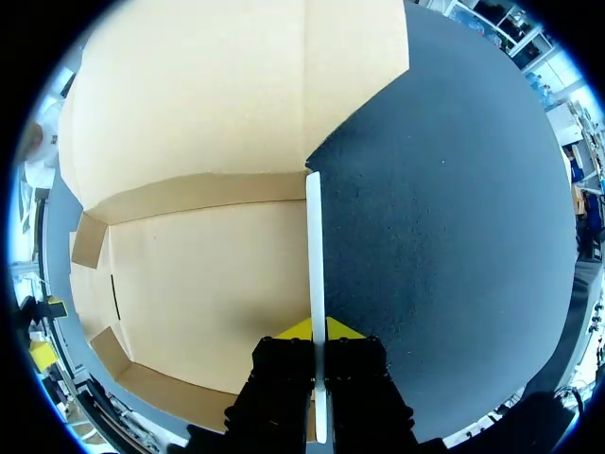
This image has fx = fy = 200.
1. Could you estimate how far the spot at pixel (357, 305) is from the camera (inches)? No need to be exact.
4 inches
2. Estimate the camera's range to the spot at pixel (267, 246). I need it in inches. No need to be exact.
4 inches
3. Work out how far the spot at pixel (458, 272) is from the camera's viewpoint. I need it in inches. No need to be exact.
4 inches
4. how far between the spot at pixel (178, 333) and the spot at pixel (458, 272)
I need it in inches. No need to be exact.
8 inches
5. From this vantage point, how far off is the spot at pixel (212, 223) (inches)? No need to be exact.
4 inches
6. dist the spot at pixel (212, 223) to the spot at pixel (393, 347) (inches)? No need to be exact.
5 inches
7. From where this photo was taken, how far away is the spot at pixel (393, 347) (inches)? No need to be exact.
4 inches
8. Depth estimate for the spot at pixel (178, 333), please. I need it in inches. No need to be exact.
4 inches
